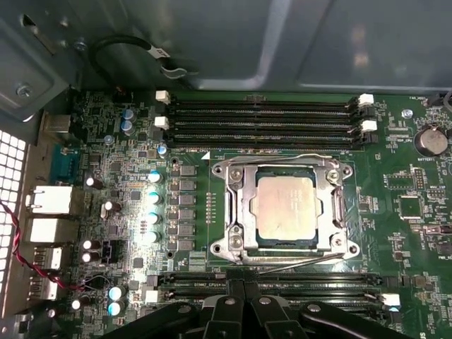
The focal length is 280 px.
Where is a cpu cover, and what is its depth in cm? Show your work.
Position in the image: (236, 207)
Endpoints: (225, 215), (345, 210)
Apparent span = sqrt((345 - 225)^2 + (215 - 210)^2) = 120 px
True span ≈ 8.4 cm
Distance from the camera = focal length * true span / apparent span = 280 * 8.4 / 120 = 19.6 cm
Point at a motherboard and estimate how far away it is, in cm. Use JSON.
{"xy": [409, 234], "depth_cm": 19.6}
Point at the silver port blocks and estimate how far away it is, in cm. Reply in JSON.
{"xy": [49, 201], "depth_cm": 16.8}
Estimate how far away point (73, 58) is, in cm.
16.6
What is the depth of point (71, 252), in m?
0.188
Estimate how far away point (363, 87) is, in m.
0.213
